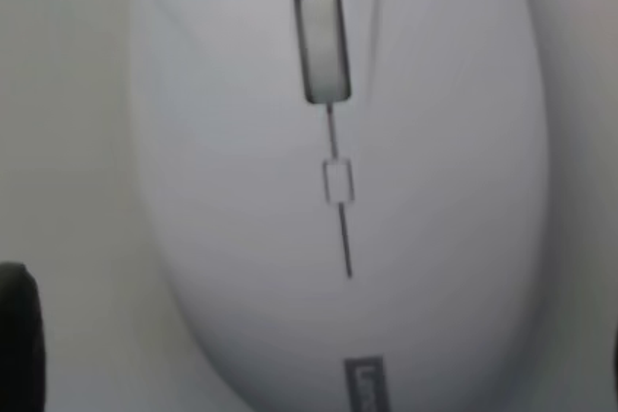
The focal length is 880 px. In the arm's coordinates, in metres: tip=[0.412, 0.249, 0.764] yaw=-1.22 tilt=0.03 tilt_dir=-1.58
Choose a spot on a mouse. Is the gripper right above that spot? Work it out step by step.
Mouse: at (335, 130)
Going straight down, the gripper lands at: (321, 292)
Gap right in the image ≈ 0.002 m
Gap up in the image ≈ 0.024 m
Image right, in the arm's axes = (cos(yaw), sin(yaw)) = (cos(-1.22), sin(-1.22)) = (0.344, -0.939)
Image up, in the arm's axes = (-sin(yaw), cos(yaw)) = (0.939, 0.344)
Move = gap right × image right + gap up × image up = 0.002 × (0.344, -0.939) + 0.024 × (0.939, 0.344) = (0.023, 0.006) m
Target = tip + move = (0.412, 0.249) + (0.023, 0.006) = (0.435, 0.255) m
Distance to move = √(0.023² + 0.006²) = 0.024 m
Lined up (within 0.02 m)? 0.024 ≥ 0.02, so no
